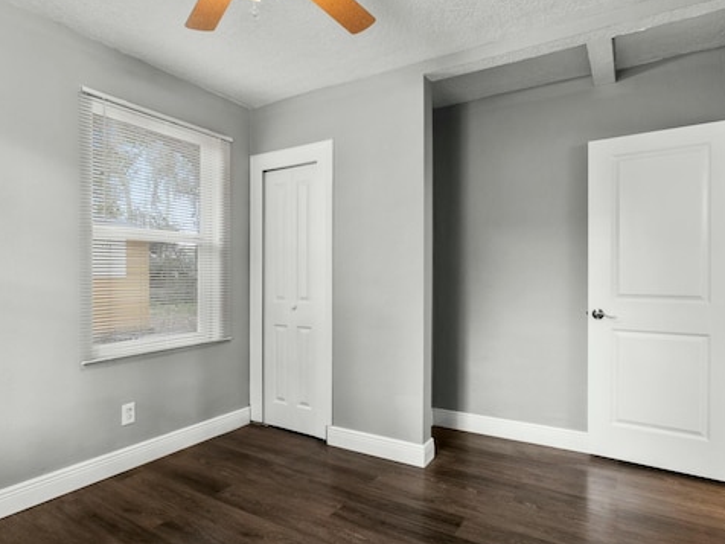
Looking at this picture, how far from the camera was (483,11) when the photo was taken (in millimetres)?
2268

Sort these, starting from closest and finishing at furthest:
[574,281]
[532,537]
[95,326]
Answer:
[532,537]
[95,326]
[574,281]

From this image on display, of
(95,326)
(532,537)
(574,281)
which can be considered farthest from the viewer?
(574,281)

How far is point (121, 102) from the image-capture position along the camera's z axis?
101 inches

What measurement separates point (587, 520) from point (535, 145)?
234 cm

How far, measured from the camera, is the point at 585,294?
9.67 feet

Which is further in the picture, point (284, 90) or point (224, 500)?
point (284, 90)

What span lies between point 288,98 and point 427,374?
2.27 m

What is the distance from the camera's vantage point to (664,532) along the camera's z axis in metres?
1.98

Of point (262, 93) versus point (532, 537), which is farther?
point (262, 93)

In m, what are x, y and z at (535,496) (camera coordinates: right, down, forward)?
(0.93, 1.20, 2.31)

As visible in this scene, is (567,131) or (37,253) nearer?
(37,253)

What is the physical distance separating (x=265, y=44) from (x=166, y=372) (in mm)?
2152

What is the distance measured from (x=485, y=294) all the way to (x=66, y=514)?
2.86 m

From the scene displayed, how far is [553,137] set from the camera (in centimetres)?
306

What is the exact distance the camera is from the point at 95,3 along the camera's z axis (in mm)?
2159

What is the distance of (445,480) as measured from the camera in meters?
2.50

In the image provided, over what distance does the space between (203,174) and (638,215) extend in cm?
288

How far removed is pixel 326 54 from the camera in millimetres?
2673

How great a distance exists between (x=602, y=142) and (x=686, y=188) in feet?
1.77

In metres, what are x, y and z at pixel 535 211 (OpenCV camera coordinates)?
(1.23, -0.43, 3.12)

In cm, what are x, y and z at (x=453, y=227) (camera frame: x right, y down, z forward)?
(71, -35, 343)

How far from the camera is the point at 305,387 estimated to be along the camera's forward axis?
3.23 meters
